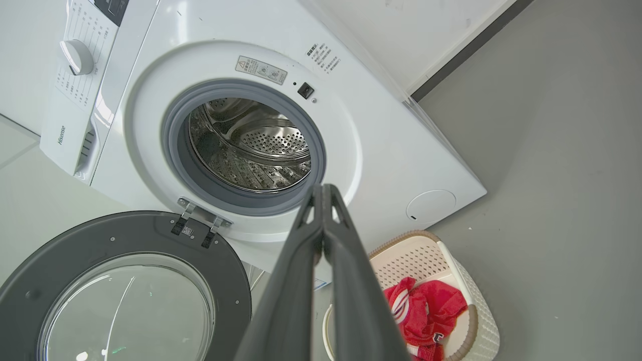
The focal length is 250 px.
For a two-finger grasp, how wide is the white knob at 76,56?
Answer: 38 mm.
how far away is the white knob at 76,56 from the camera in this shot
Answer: 384 mm.
